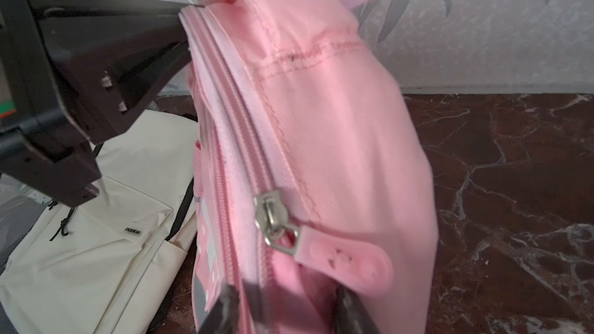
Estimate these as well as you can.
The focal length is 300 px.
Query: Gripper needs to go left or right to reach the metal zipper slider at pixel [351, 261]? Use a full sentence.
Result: Compared with the jaws, the metal zipper slider at pixel [351, 261] is off to the right.
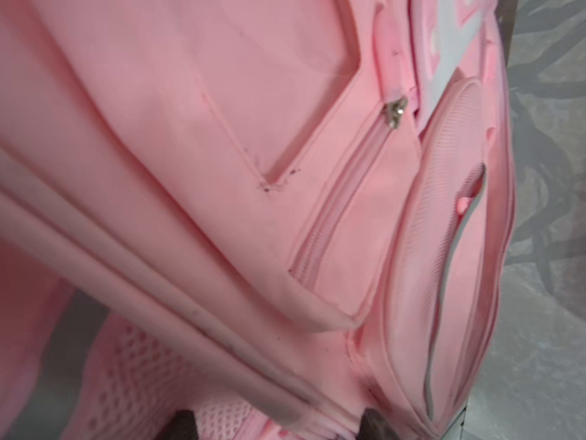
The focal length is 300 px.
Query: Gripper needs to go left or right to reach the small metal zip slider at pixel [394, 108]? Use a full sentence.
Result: Compared with the jaws, the small metal zip slider at pixel [394, 108] is off to the right.
